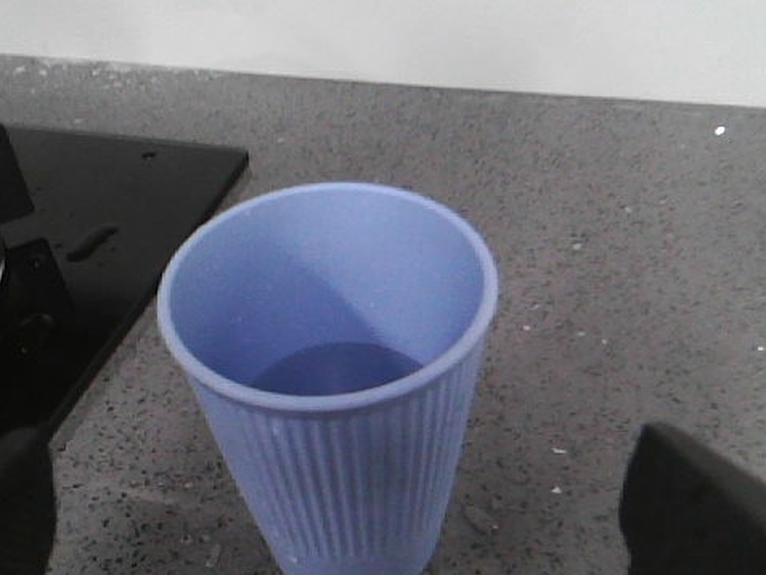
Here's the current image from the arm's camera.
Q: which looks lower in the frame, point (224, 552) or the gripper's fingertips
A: point (224, 552)
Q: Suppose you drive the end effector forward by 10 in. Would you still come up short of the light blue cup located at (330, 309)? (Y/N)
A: N
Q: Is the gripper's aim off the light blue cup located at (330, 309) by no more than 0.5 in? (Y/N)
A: N
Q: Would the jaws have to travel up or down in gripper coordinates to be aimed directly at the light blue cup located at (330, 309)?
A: down
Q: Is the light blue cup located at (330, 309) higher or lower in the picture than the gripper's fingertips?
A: higher
